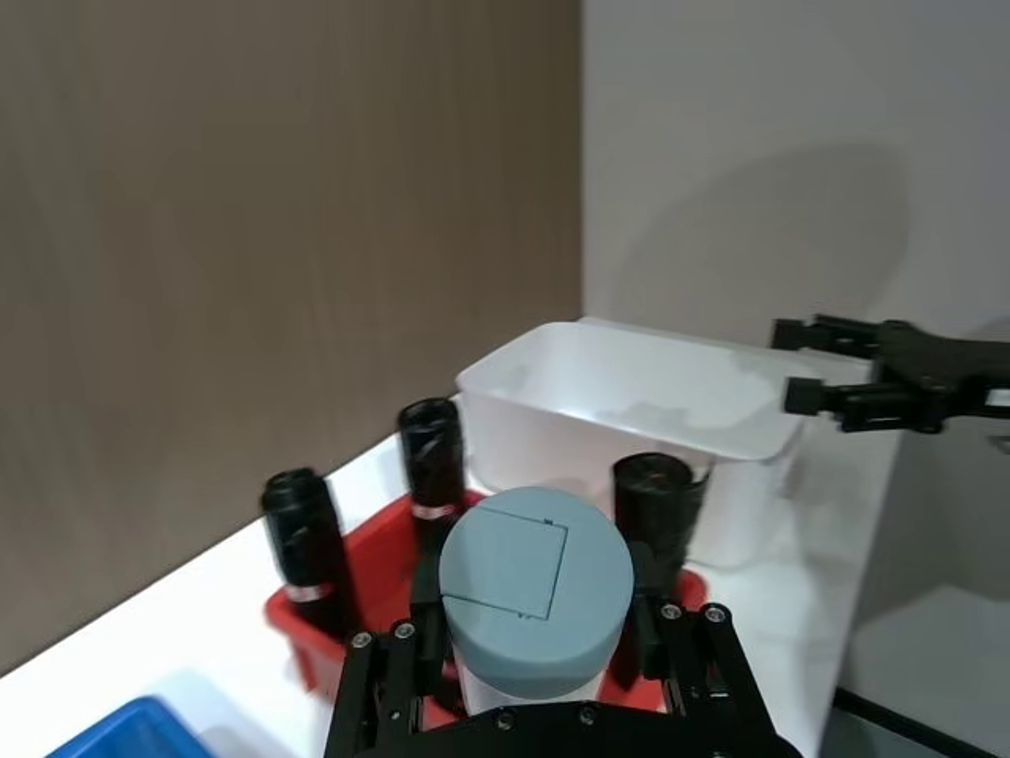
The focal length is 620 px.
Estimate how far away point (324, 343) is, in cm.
62.8
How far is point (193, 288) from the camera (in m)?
0.506
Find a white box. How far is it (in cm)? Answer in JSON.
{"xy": [573, 398], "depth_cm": 73.8}
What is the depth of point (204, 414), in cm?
53.6
